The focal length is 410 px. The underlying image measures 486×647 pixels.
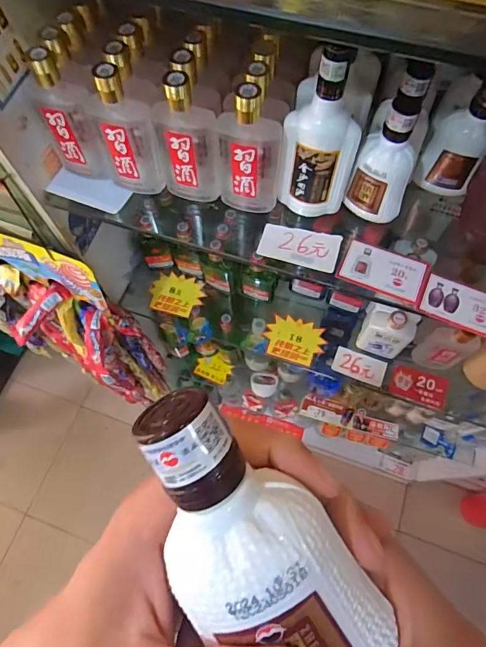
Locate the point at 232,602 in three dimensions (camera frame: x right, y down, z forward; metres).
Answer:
(-0.003, 0.083, 0.118)

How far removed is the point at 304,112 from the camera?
0.379 meters

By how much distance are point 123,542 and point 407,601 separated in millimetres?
114

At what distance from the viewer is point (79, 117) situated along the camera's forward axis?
16.71 inches

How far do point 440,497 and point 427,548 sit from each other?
18.2 centimetres

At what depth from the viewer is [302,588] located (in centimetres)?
12.2

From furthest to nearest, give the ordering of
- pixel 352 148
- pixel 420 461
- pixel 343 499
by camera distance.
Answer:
pixel 420 461 > pixel 352 148 > pixel 343 499

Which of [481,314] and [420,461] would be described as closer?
[481,314]

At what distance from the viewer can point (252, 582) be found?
118mm

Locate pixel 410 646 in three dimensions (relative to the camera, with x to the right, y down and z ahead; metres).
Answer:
(0.063, 0.121, 0.150)

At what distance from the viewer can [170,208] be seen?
2.245 ft

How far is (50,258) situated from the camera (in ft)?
1.862

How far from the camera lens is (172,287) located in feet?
2.535

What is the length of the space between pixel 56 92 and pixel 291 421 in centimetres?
122.2

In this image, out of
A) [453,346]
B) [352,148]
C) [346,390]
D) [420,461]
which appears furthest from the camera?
[420,461]

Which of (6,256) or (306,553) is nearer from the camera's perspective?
(306,553)

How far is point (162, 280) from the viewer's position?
779mm

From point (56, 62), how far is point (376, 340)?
554 mm

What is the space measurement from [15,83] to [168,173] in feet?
0.555

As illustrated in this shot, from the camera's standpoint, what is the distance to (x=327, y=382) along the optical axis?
0.970 meters

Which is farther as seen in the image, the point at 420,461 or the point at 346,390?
the point at 420,461

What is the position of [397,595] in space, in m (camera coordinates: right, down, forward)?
(0.062, 0.108, 0.159)

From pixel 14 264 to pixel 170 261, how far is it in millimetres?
254
